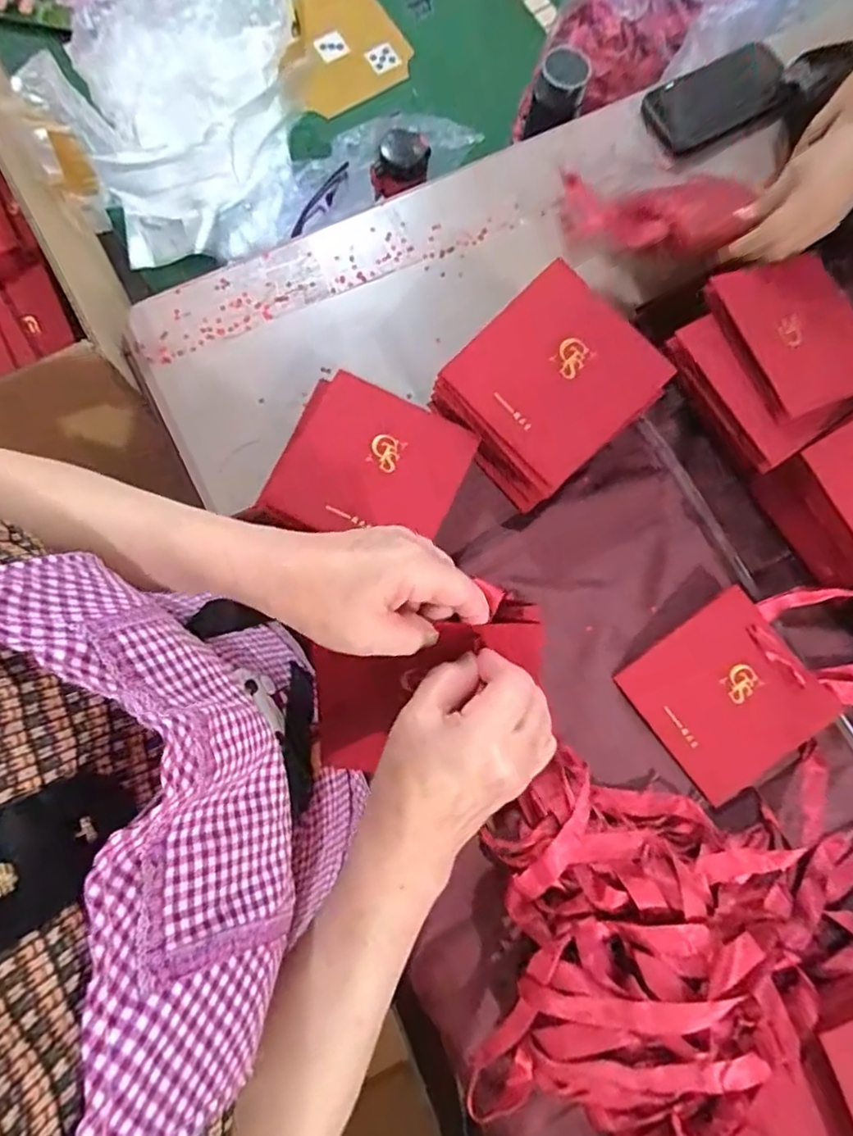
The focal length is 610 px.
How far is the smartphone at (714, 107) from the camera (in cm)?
65.7
